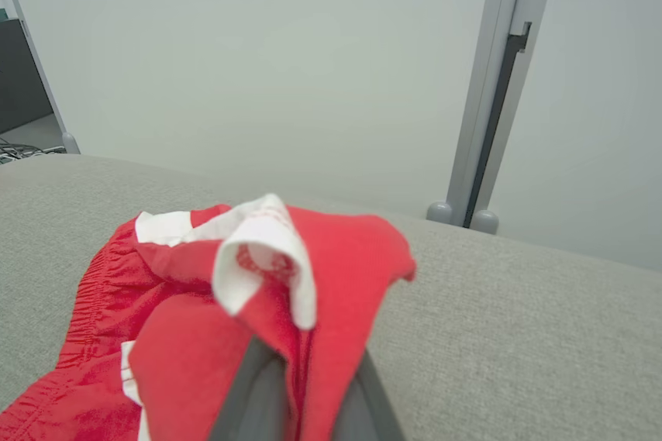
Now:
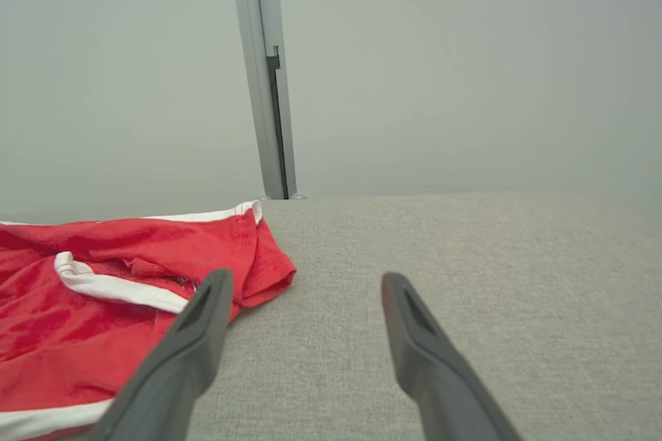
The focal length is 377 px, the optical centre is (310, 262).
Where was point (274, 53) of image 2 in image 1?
[523, 32]
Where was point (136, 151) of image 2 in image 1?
[316, 121]
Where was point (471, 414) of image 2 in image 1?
on the gripper
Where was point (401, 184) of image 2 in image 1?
[639, 231]
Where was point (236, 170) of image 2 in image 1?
[421, 165]
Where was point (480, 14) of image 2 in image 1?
out of view
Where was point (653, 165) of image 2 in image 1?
out of view
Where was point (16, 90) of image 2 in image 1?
[213, 33]
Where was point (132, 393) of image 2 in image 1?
on the gripper
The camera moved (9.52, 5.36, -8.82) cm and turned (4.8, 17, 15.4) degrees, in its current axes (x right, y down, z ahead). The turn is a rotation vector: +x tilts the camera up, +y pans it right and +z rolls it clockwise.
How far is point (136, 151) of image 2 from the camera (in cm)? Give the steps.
Same point in image 1: (316, 121)
Lens distortion: small
Without the rotation = (316, 121) rotated by (-4.8, -17, -15.4) degrees = (169, 168)
Shift in x = 169 − 136 = 33 px
Pixels from centre = 169 − 310 = -141 px
Depth = (focal length × move right − pixels from centre × move ahead) / shift = (377 × 9.52 − (-141) × (-8.82)) / 33 = (3589.04 − 1243.62) / 33 = 2345.42 / 33 = 71.1 cm
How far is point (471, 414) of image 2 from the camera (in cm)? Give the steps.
Same point in image 1: it moves with the camera, so can't triangulate
Depth by eye ≈ 6.6 cm
